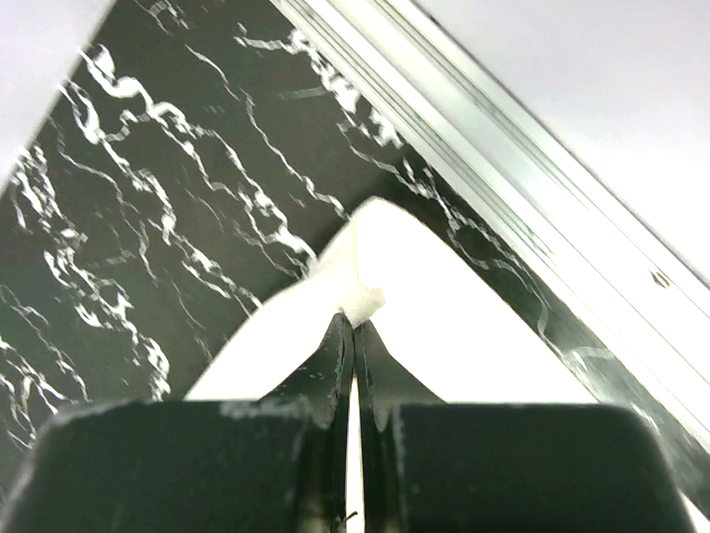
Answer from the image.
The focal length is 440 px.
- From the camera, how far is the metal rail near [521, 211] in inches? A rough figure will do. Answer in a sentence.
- I'd say 10 inches.
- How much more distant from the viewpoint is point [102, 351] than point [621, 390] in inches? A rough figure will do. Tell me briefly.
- About 5 inches further away.
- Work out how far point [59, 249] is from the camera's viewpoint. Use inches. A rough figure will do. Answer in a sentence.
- It's 14 inches away.
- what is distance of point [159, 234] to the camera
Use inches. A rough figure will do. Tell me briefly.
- Roughly 13 inches.
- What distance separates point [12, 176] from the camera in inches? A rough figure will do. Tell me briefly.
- Depth: 14 inches.
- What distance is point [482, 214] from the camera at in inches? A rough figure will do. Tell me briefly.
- Estimated at 10 inches.
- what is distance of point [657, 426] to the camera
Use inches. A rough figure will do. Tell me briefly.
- Depth: 9 inches.
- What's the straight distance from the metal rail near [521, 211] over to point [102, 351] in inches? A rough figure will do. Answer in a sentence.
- They're about 13 inches apart.
